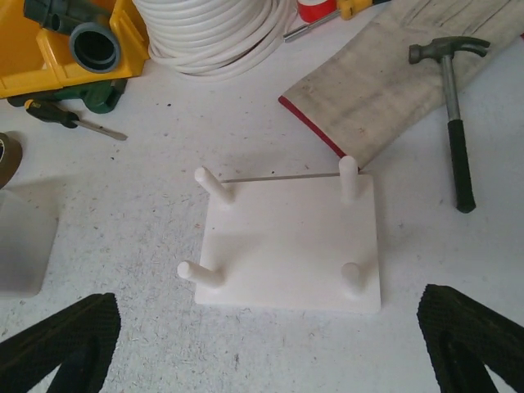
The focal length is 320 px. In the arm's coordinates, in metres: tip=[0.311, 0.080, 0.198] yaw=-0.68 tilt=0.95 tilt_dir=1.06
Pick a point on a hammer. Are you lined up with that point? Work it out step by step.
Hammer: pixel (443, 48)
Spot straight below the gripper: (320, 335)
Error right in the image ≈ 0.138 m
Error up in the image ≈ 0.239 m
Image right, in the arm's axes = (cos(yaw), sin(yaw)) = (cos(-0.68), sin(-0.68)) = (0.778, -0.629)
Image up, in the arm's axes = (-sin(yaw), cos(yaw)) = (0.629, 0.778)
Move = error right × image right + error up × image up = 0.138 × (0.778, -0.629) + 0.239 × (0.629, 0.778) = (0.258, 0.099) m
New position = tip + move = (0.311, 0.080) + (0.258, 0.099) = (0.569, 0.179) m
Distance to move = √(0.258² + 0.099²) = 0.276 m
Lined up (within 0.02 m)? 0.276 ≥ 0.02, so no
